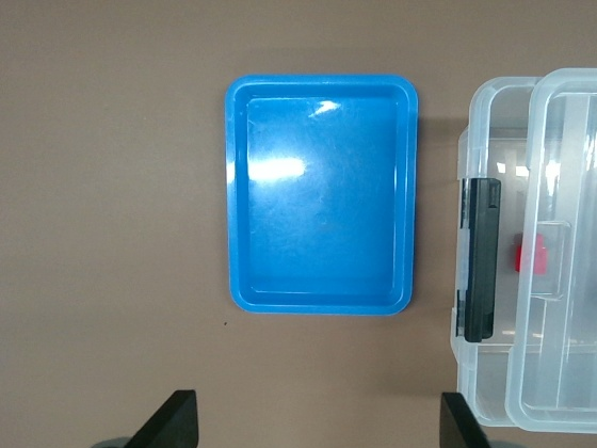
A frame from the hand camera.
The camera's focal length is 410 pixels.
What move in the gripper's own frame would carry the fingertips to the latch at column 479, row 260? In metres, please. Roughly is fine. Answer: Right: 0.15 m, up: 0.04 m, forward: 0.28 m
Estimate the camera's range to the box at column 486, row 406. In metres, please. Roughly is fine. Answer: Roughly 0.49 m
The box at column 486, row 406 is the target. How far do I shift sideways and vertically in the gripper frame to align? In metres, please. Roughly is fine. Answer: Right: 0.18 m, down: 0.14 m
